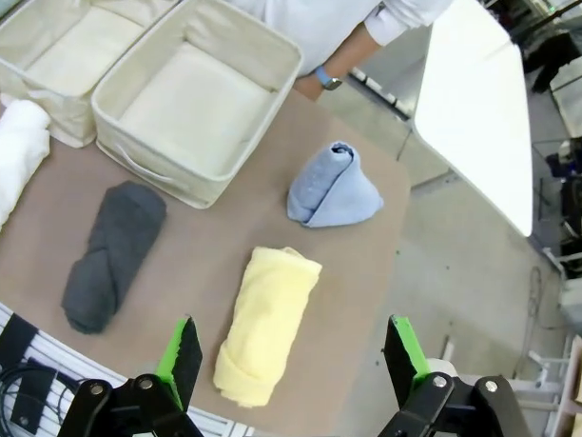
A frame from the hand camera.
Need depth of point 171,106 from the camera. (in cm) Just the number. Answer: 54.3
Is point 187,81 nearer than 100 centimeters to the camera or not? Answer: yes
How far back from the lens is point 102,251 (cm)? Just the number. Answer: 38.8
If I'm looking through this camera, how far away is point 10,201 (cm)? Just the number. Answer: 37.4
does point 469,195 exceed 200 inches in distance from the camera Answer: no
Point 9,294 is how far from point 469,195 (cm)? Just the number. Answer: 257.6
